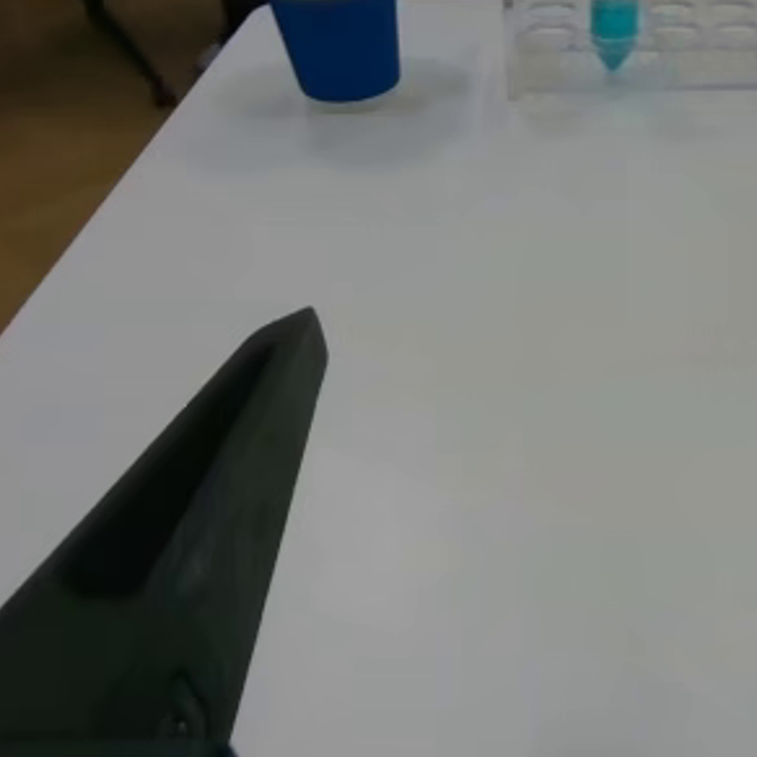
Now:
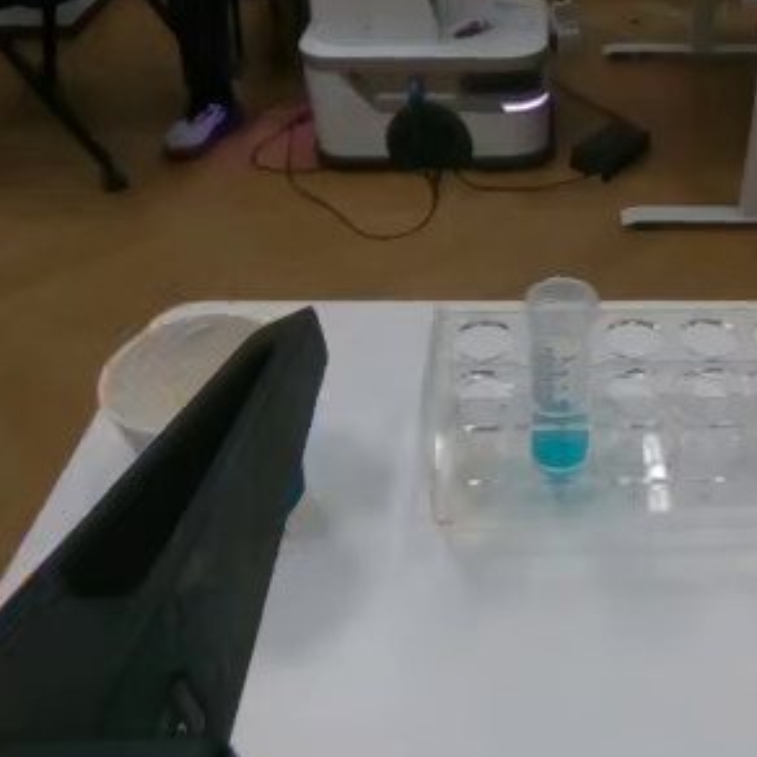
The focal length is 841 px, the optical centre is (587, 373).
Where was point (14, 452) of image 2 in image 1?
hidden
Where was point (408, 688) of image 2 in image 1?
[497, 172]
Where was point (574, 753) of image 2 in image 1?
[635, 198]
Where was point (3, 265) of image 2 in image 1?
[64, 169]
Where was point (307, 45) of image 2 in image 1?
out of view
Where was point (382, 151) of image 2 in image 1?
hidden
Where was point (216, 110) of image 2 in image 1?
hidden
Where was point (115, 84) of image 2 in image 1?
[159, 19]
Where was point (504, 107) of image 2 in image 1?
hidden
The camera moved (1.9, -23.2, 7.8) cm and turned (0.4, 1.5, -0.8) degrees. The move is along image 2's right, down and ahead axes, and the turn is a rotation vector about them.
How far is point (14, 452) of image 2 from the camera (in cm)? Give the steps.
Match in image 1: hidden, so can't triangulate
Depth ≈ 137.3 cm
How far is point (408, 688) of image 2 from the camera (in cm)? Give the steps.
Match in image 1: (497, 172)
Lens distortion: small
Without the rotation = (497, 172) rotated by (-0.4, -1.5, 0.8) degrees = (478, 176)
Parallax in y = 176 − 688 = -512 px
Pixels from centre = 176 − 373 = -197 px
Depth = (focal length × move down − pixels from centre × move ahead) / parallax = (841 × (-23.2) − (-197) × 7.8) / (-512) = (-19511.2 − (-1536.6)) / (-512) = -17974.6 / (-512) = 35.1 cm
